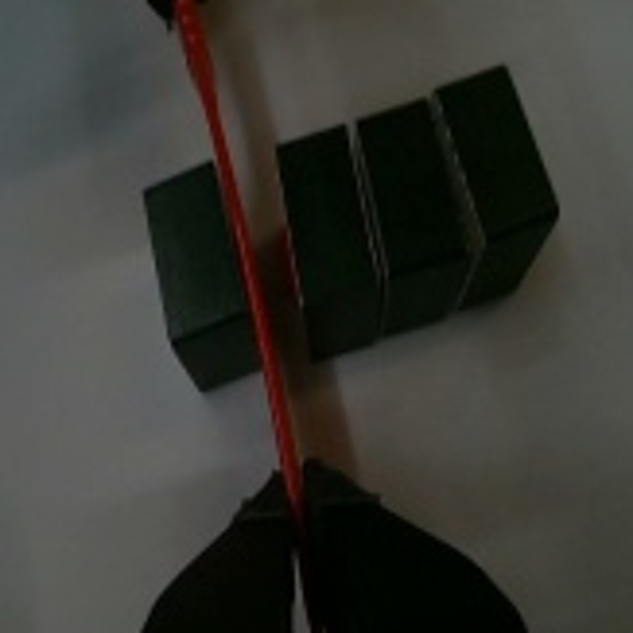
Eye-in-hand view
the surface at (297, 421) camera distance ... 5.9 in
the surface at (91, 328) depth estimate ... 6.4 in
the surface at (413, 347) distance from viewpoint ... 6.0 in
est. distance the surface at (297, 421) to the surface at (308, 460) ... 0.7 in
